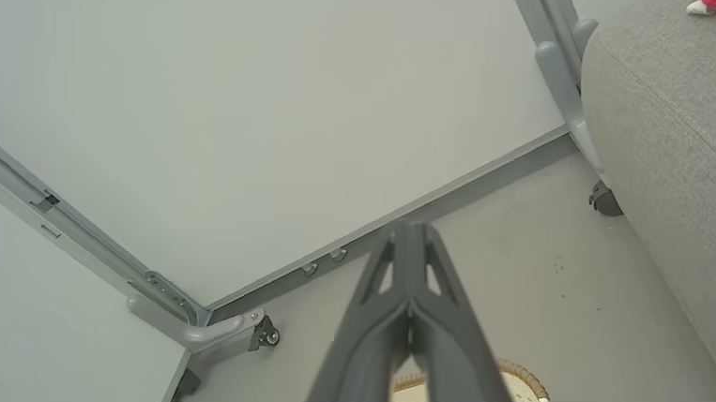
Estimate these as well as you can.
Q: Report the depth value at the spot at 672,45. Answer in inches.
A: about 13.6 in
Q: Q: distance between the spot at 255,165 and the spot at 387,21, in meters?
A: about 0.373 m
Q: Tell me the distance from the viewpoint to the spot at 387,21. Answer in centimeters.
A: about 73.6 cm
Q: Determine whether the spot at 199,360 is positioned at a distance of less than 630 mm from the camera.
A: nope
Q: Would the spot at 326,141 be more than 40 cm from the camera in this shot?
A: yep
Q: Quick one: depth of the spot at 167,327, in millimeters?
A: about 1006 mm
